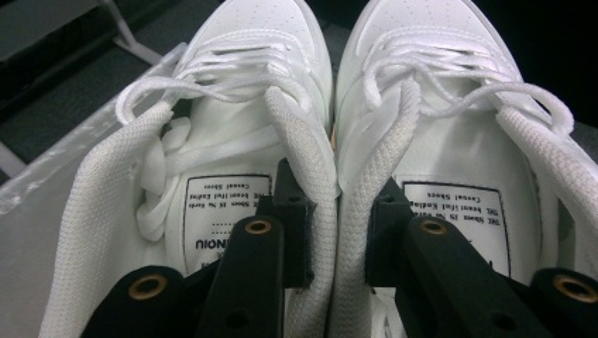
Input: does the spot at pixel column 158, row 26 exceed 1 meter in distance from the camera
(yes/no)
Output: Yes.
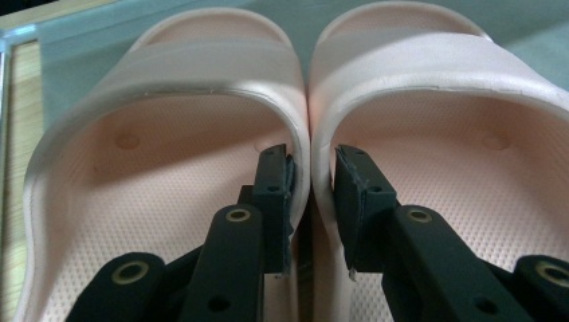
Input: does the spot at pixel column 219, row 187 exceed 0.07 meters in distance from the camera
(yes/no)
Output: Yes.
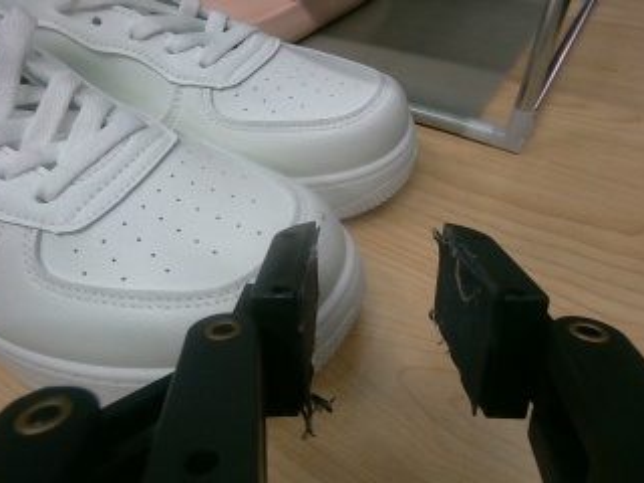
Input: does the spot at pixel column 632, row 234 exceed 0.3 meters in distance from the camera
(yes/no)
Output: No.
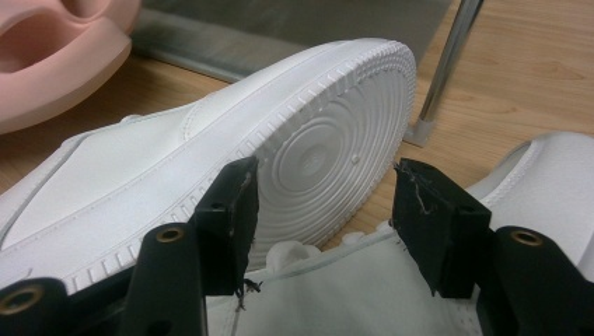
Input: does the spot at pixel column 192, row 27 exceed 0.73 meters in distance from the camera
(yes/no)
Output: No.
